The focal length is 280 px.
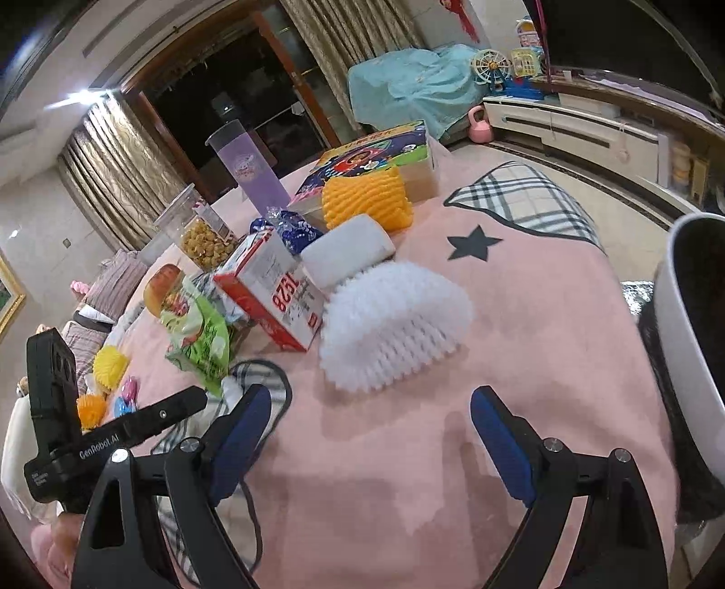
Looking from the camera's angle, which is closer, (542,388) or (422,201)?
(542,388)

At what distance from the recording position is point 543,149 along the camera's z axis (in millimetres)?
1114

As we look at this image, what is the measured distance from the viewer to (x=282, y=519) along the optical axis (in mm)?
123

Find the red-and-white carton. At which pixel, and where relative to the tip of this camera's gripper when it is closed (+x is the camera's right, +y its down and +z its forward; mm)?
(272, 295), offset (-66, -47, 51)

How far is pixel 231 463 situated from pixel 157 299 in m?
0.430

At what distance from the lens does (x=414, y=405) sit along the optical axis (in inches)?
5.65

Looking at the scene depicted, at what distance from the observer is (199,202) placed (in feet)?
1.284

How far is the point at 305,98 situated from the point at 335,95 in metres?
0.338

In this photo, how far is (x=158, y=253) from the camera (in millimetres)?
2050

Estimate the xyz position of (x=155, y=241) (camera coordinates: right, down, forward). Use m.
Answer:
(-2.037, -0.668, 2.026)

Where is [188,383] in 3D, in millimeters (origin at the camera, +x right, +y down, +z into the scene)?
(-197, 79, 252)

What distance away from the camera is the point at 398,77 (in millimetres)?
1426

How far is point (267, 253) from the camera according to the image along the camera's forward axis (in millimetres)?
175

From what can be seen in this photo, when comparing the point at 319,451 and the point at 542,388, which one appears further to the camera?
the point at 319,451

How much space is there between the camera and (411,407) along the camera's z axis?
5.65 inches

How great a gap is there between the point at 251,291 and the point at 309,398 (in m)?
0.079

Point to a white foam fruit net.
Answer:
[394, 322]

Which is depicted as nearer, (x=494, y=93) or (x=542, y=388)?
(x=542, y=388)

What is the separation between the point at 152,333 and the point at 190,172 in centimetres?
252.6
